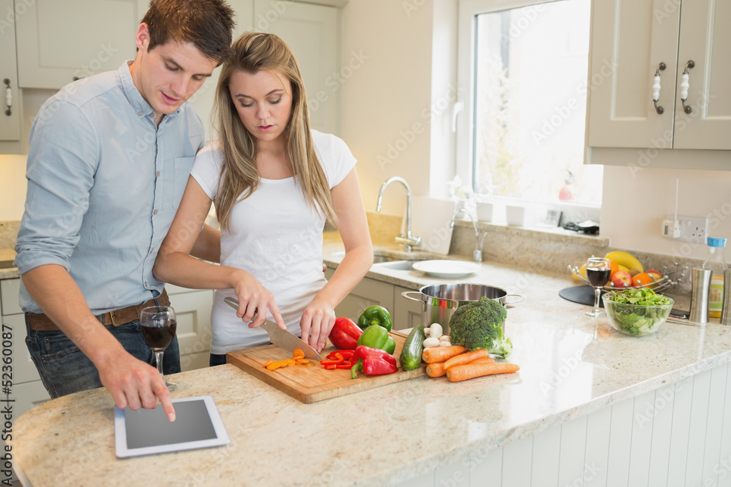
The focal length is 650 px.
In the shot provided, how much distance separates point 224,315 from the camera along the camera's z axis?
69.4 inches

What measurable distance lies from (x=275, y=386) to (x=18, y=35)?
2248 mm

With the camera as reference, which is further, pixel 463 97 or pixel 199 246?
pixel 463 97

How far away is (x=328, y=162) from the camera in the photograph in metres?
1.79

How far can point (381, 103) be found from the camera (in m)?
3.59

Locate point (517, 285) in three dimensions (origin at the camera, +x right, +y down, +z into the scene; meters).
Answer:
(0.60, 0.16, 2.56)

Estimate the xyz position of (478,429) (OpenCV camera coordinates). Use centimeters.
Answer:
(21, 34, 119)

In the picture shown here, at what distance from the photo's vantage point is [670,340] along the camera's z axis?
5.83 ft

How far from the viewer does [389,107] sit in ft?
11.6

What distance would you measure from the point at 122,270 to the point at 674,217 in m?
1.94

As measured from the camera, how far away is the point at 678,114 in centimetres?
202

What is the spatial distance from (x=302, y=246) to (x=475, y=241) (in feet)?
5.01

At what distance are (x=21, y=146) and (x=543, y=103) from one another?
7.78 ft

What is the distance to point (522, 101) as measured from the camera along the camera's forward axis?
10.2 feet

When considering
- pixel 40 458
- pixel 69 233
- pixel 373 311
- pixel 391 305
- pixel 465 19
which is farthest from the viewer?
pixel 465 19

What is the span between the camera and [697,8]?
1936 mm

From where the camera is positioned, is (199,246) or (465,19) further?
(465,19)

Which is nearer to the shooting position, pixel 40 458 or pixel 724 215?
pixel 40 458

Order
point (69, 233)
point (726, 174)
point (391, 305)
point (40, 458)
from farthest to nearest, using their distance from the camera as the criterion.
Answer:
point (391, 305), point (726, 174), point (69, 233), point (40, 458)

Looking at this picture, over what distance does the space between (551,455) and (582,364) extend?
26 centimetres

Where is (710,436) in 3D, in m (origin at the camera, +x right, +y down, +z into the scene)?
(0.97, 0.54, 1.82)

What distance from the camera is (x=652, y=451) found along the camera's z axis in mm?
1657

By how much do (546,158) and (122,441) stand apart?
7.91 feet
